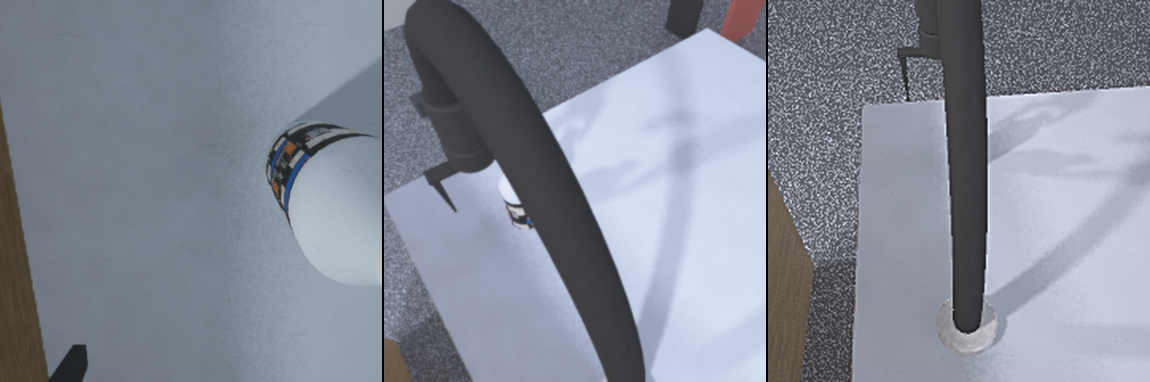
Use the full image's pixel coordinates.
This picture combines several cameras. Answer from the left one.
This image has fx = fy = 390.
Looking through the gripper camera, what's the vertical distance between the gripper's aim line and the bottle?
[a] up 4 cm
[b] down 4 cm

[a] up 4 cm

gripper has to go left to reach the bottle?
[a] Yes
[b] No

[b] No

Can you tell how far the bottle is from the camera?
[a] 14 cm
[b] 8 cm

[a] 14 cm

